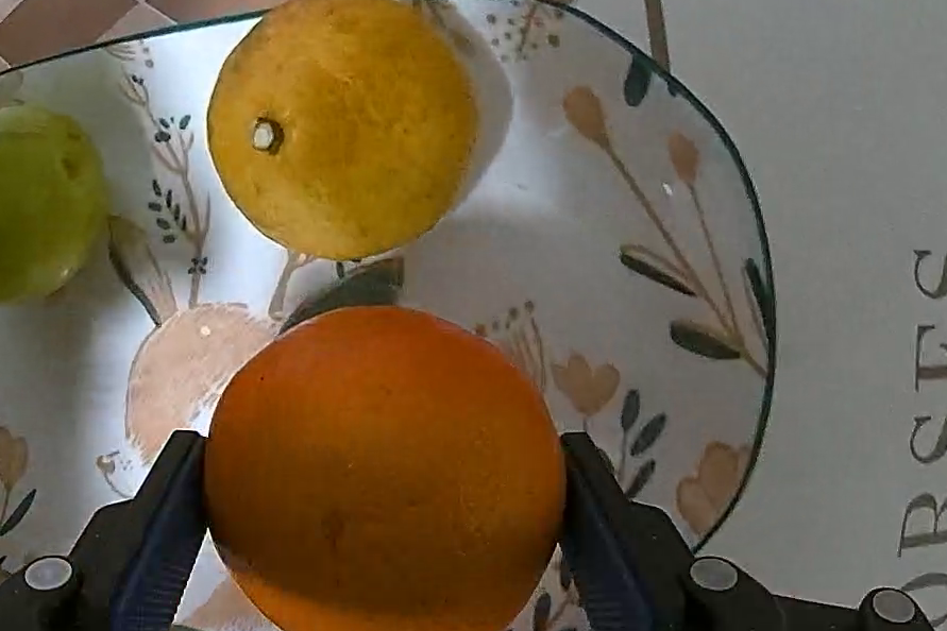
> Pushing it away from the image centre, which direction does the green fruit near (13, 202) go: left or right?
Left
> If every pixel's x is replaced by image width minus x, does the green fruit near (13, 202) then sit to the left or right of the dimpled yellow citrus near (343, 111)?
Right
